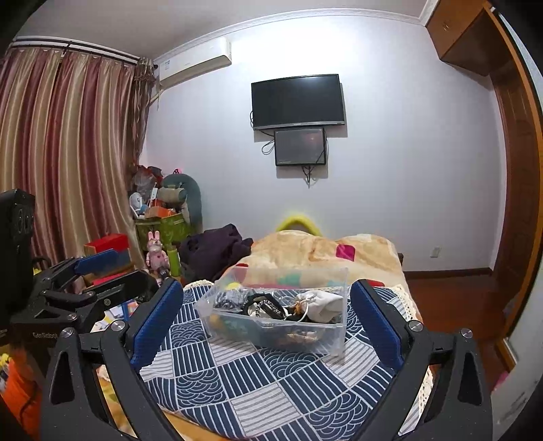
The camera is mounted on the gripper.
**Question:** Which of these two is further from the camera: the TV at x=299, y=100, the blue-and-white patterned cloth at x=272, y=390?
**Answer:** TV

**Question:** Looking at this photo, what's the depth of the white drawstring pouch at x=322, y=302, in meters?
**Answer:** 0.28

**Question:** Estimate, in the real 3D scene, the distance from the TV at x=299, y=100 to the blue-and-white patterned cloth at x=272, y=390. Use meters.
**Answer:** 1.69

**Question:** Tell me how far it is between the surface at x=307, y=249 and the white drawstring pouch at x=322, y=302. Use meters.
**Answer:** 0.61

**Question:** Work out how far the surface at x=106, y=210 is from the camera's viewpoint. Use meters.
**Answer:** 1.48

